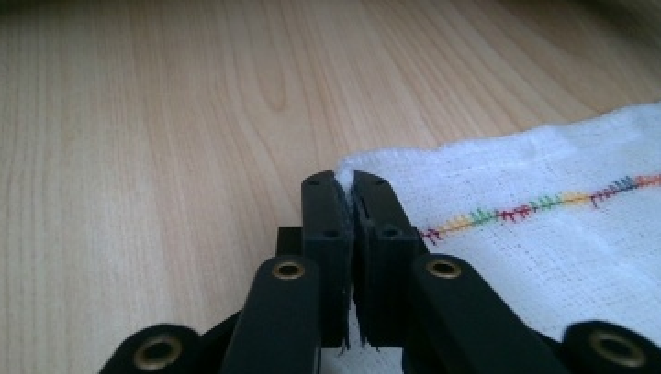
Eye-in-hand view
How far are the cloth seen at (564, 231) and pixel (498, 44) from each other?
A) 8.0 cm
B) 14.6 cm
A

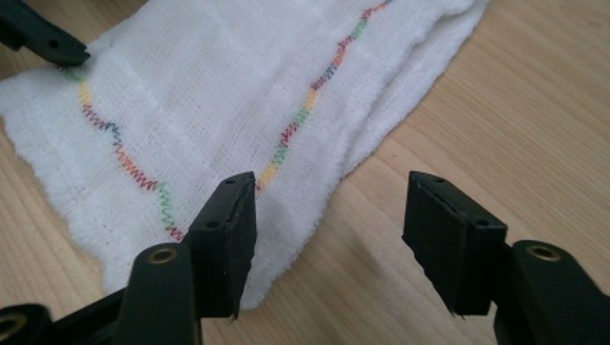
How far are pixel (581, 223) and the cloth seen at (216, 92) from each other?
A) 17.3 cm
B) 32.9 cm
A

